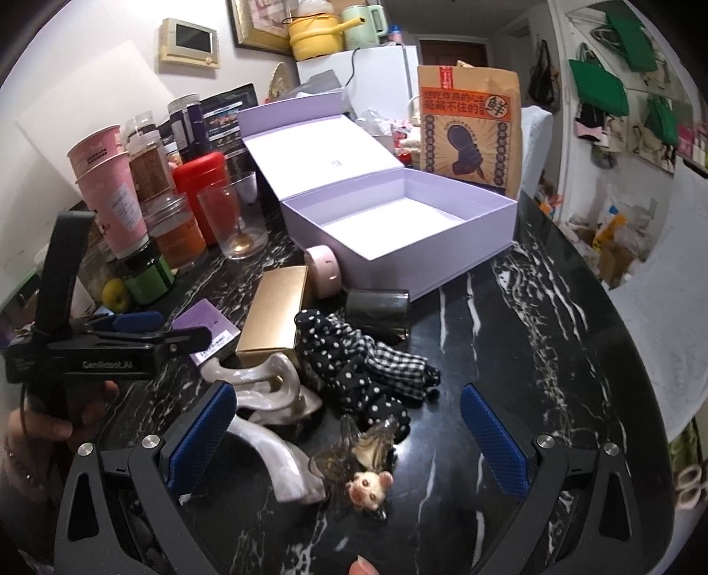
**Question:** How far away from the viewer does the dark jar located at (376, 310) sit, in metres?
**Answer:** 0.183 m

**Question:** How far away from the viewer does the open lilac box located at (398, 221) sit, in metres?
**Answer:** 0.372 m

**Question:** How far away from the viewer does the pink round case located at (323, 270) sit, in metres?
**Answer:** 0.233 m

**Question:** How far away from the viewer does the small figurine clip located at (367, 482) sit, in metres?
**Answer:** 0.104 m

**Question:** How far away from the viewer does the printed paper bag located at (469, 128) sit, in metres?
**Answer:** 0.306 m

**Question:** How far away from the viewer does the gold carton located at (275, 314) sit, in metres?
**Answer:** 0.198 m

